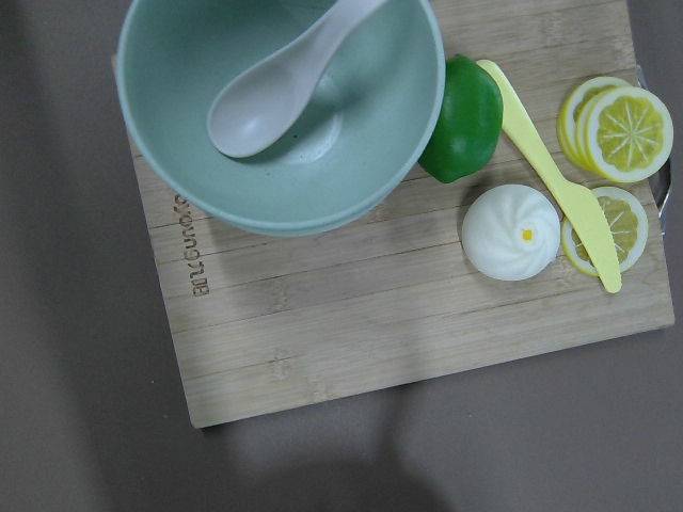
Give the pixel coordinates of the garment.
not in this picture
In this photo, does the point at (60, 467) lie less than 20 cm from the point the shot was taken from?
no
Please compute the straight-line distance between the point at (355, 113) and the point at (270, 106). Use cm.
4.4 cm
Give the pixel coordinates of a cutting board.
(406, 321)
